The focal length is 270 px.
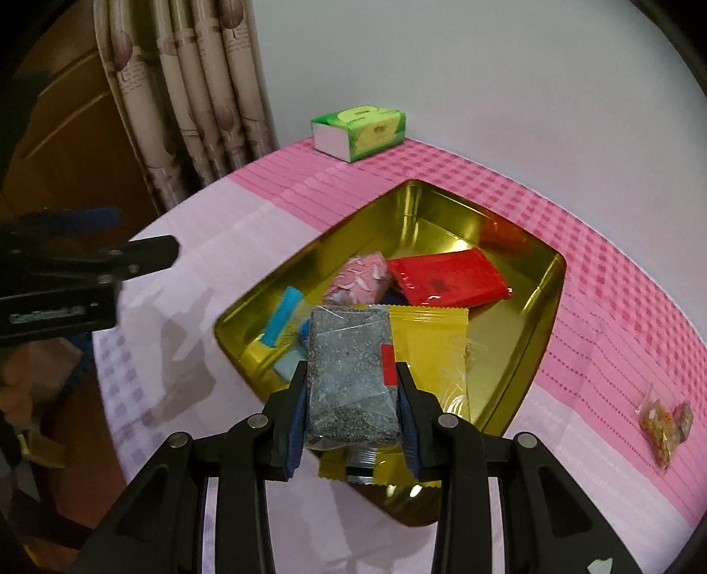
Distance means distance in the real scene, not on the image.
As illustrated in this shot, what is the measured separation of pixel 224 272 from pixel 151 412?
15.2 centimetres

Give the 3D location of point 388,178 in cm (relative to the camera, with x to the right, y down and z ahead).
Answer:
(4.9, -16.3, 33.8)

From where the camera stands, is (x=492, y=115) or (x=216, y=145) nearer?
(x=492, y=115)

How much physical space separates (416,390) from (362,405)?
0.79 inches

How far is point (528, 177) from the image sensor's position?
323 mm

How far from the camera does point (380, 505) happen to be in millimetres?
98

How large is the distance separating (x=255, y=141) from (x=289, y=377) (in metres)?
0.80

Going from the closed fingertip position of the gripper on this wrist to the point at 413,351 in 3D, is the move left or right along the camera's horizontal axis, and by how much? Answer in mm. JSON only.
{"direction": "right", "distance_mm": 31}

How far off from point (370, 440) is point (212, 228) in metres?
0.31

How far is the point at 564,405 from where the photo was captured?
153 mm

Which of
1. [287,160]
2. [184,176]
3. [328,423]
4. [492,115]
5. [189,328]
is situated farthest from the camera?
[184,176]

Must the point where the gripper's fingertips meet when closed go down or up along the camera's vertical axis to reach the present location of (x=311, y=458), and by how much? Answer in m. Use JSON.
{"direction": "down", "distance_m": 0.064}

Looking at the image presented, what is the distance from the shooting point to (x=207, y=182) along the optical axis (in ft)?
2.23

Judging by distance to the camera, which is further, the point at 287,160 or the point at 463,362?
the point at 287,160

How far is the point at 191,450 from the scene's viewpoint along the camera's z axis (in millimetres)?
60

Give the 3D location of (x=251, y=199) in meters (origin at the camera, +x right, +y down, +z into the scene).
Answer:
(-0.134, -0.133, 0.329)

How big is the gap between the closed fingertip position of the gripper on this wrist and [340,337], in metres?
0.03

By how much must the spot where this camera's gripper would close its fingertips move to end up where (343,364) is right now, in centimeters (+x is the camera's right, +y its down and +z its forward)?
(-0.4, -1.2, -2.7)

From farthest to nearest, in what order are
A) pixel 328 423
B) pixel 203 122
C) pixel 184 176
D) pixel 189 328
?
pixel 184 176 → pixel 203 122 → pixel 189 328 → pixel 328 423

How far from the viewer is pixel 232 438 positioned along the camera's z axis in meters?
0.07

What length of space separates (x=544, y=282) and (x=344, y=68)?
532 mm

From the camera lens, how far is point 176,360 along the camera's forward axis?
0.19 meters

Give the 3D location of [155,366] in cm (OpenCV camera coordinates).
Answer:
(-17.3, 5.9, 19.0)

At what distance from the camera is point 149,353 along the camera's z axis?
0.20 m

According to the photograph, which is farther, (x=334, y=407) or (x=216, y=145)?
(x=216, y=145)

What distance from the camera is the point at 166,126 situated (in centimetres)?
50.7

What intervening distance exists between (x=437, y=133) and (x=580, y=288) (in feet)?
1.11
